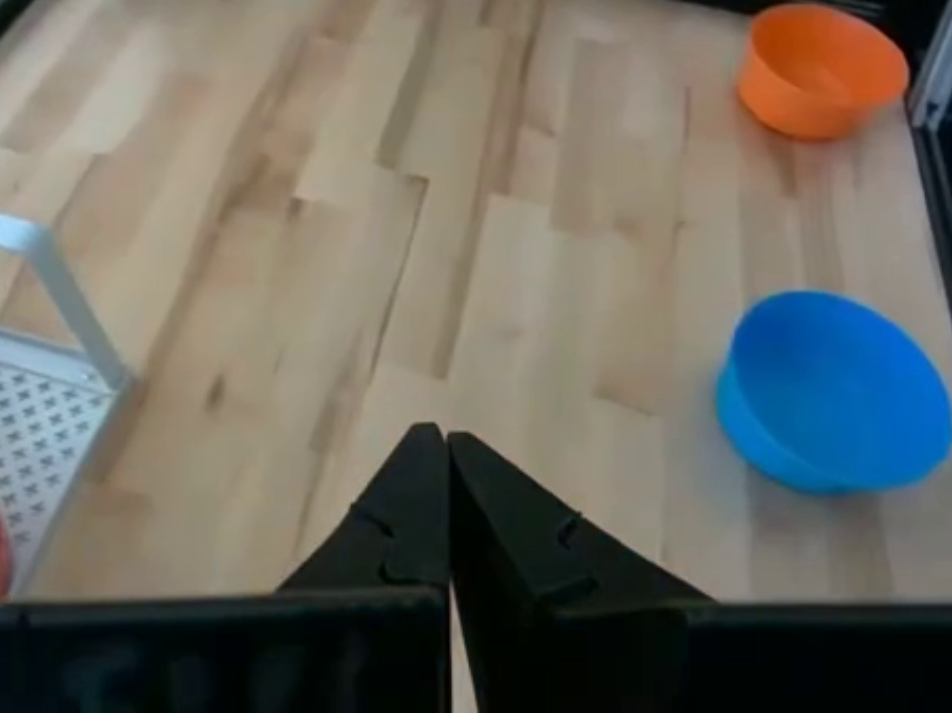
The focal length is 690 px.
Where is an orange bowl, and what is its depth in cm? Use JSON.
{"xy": [822, 68], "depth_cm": 56.1}
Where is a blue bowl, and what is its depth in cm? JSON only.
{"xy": [832, 393], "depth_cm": 41.0}
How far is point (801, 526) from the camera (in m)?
0.373
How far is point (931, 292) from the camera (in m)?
0.462
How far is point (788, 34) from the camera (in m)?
0.553
